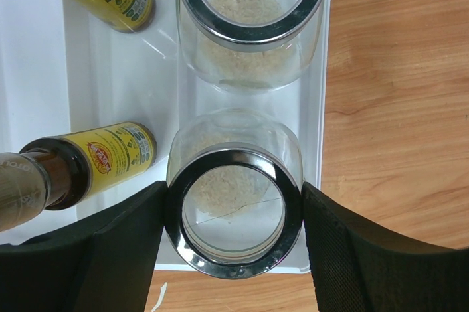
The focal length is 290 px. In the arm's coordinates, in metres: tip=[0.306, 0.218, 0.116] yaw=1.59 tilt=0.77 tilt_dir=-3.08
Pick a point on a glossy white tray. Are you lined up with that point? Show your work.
Glossy white tray: pixel (79, 76)
Going straight down, the gripper lands at: (241, 165)
Gap right in the image: about -0.133 m
Gap up in the image: about 0.073 m
Image right, in the arm's axes = (cos(yaw), sin(yaw)) = (cos(1.59), sin(1.59)) = (-0.019, 1.000)
Image up, in the arm's axes = (-sin(yaw), cos(yaw)) = (-1.000, -0.019)
Move = gap right * image right + gap up * image up = -0.133 * (-0.019, 1.000) + 0.073 * (-1.000, -0.019) = (-0.070, -0.134) m
Target = tip + move = (0.306, 0.218) + (-0.070, -0.134) = (0.236, 0.084) m
Distance to move = sqrt((-0.070)^2 + (-0.134)^2) = 0.151 m
Lined up (within 0.02 m)? 0.151 >= 0.02, so no
